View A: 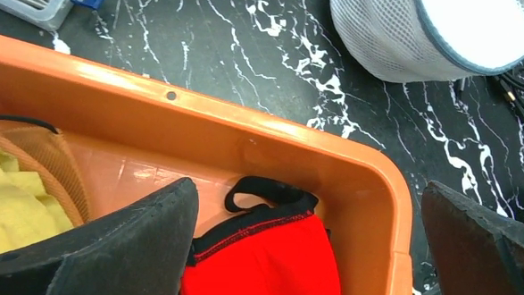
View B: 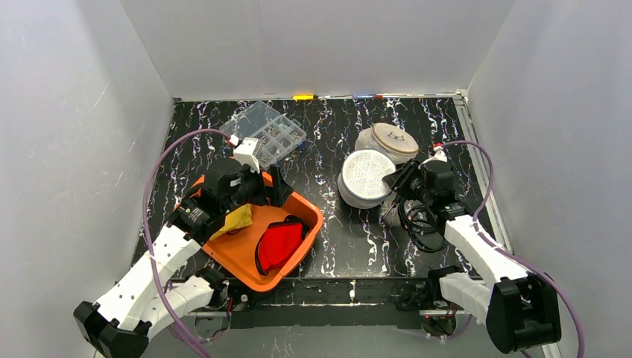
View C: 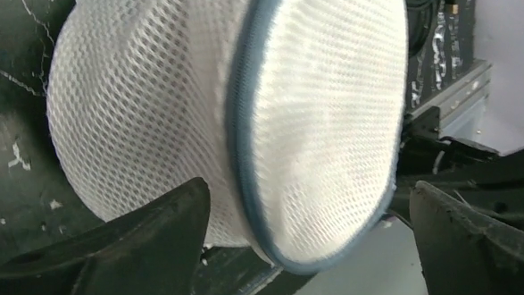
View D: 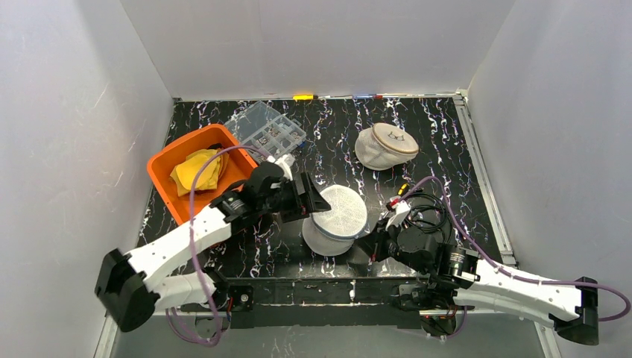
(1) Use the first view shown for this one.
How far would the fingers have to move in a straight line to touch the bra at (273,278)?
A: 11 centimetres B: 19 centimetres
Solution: B
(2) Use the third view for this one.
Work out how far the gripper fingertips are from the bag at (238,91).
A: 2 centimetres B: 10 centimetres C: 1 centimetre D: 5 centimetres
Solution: D
